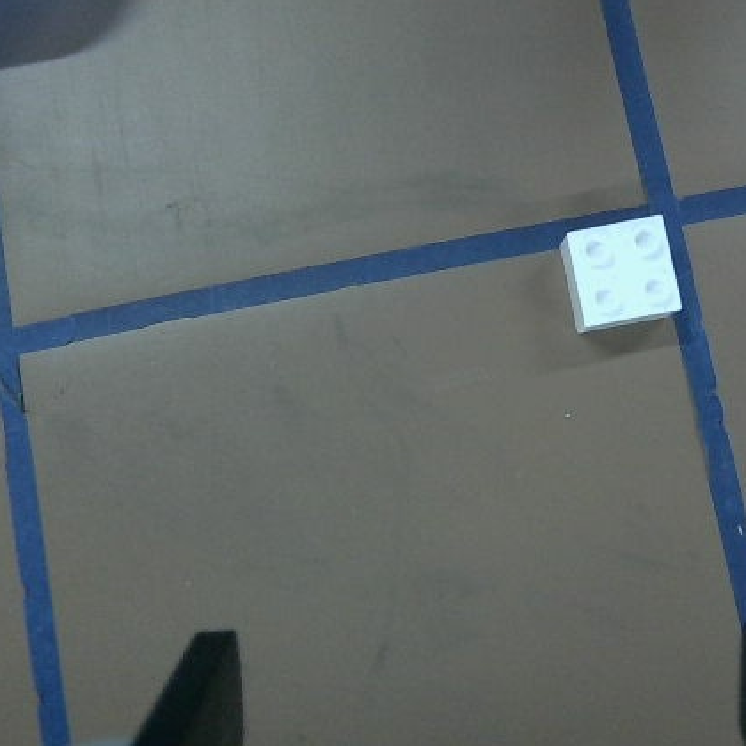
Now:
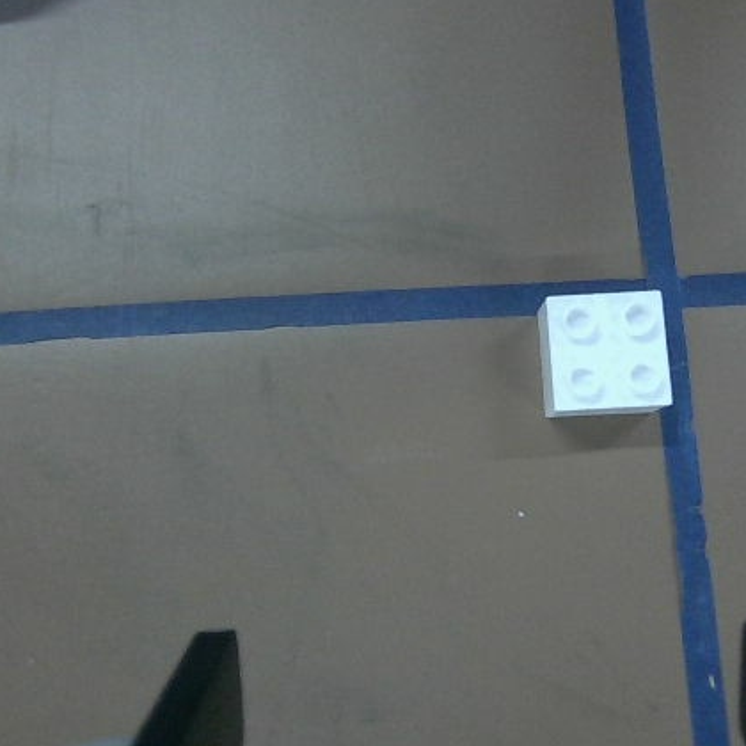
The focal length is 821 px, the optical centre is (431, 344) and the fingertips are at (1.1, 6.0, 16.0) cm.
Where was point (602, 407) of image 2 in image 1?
[624, 319]
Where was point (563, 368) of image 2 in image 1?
[588, 291]
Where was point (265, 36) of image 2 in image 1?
[293, 36]
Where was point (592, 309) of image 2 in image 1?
[606, 239]
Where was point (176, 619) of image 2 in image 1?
[300, 534]
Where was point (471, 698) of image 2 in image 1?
[546, 567]
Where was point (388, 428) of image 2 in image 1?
[448, 360]
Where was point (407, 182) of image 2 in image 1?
[434, 148]
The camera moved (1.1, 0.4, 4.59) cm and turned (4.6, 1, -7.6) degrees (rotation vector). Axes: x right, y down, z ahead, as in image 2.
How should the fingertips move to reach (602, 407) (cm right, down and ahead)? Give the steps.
Same point in image 1: (624, 319)
Lens distortion: small
Corrected for the turn = (624, 319) rotated by (-4.6, -1, 7.6) degrees = (607, 410)
Shift in x = 607 - 602 = 5 px, too small to triangulate
Depth: about 22.0 cm
Right of the camera = (x - centre x) * depth / focal length = (602 - 431) * 22.0 / 821 = 4.6 cm
Down from the camera = (y - centre y) * depth / focal length = (407 - 344) * 22.0 / 821 = 1.7 cm
Offset = (right, down, depth) - fingertips = (4.6, 1.7, 22.0) - (1.1, 6.0, 16.0) = (3.5, -4.3, 6.0) cm
Between the fingers? no
